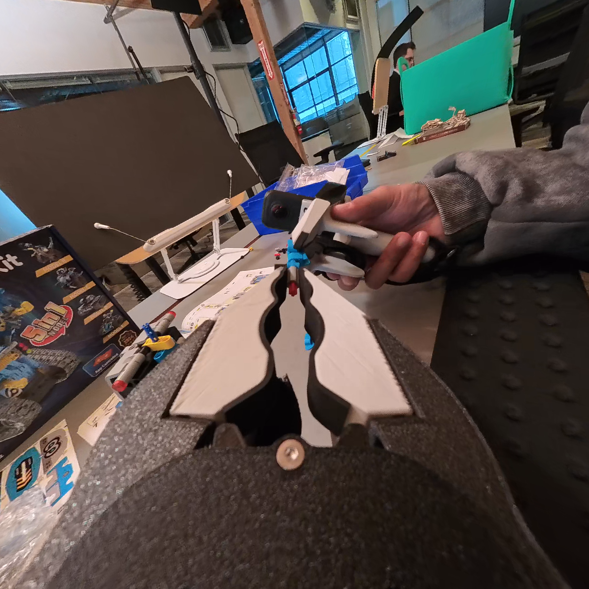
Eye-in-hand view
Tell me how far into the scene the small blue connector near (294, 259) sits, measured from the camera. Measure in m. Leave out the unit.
0.159

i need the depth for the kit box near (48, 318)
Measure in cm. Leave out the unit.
34.9

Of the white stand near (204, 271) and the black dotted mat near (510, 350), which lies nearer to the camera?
black dotted mat

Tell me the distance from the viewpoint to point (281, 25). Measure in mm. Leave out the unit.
4424

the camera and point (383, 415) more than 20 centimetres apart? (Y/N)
N.

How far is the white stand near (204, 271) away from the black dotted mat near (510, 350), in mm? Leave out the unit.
604

